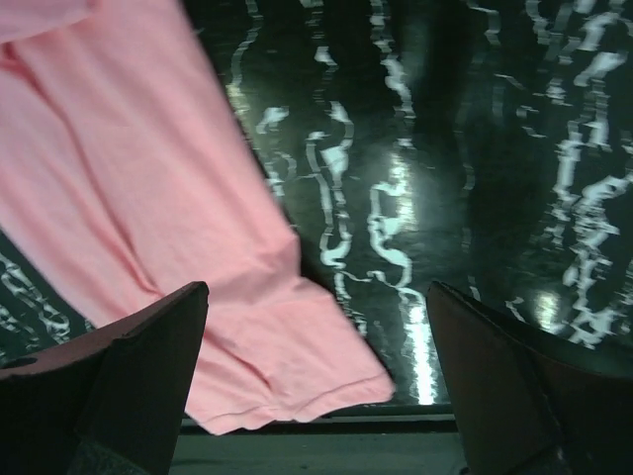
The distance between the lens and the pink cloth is 27 cm.
